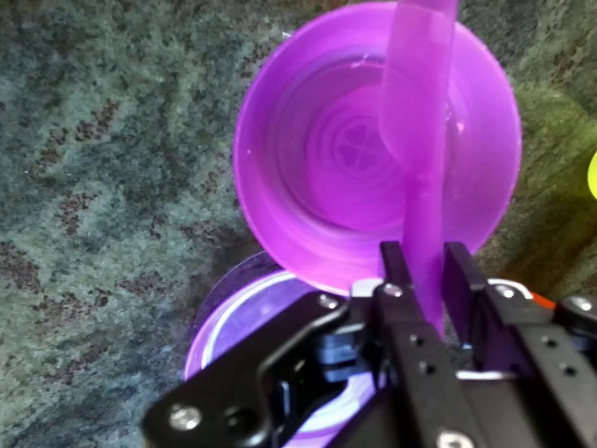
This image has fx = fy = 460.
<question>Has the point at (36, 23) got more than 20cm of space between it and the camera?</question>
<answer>yes</answer>
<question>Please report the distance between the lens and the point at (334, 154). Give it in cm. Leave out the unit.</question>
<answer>22.4</answer>
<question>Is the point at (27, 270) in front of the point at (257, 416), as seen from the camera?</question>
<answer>no</answer>
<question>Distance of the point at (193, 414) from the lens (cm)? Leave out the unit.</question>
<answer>8.3</answer>
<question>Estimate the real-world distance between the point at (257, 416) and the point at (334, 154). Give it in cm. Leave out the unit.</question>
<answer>15.8</answer>
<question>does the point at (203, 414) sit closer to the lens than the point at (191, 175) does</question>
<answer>yes</answer>
